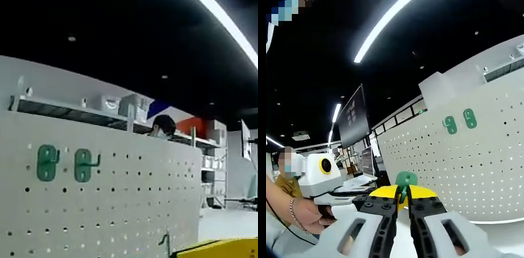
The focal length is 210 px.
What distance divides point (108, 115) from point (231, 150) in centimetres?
370.1

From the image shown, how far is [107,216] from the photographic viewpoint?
292 mm

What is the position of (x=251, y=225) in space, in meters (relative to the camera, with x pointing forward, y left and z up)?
(1.094, -0.777, -0.591)

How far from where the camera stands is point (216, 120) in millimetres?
5049

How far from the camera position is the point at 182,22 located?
231.4 centimetres

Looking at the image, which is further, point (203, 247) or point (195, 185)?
point (195, 185)

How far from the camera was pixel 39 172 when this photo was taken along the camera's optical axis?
242 mm

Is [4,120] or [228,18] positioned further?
[228,18]

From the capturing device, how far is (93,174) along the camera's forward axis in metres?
0.29

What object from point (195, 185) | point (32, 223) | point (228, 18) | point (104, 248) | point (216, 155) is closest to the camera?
point (32, 223)

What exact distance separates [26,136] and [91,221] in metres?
0.14

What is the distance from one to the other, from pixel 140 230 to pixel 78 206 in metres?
0.13

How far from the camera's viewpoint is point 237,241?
0.09 metres

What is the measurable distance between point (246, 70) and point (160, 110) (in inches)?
68.65

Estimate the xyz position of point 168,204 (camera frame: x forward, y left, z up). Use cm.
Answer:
(37.9, -7.4, -14.1)

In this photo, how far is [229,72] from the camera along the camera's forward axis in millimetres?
3249

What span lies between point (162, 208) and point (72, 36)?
262.5cm

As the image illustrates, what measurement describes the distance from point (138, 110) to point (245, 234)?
2357mm

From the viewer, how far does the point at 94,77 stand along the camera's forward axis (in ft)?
10.83

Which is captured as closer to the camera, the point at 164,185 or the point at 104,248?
the point at 104,248

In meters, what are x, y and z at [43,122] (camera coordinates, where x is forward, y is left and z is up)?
(0.256, 0.108, 0.012)

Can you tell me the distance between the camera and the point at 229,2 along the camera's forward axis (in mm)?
1930

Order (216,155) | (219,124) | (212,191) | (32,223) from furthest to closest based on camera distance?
(219,124), (216,155), (212,191), (32,223)
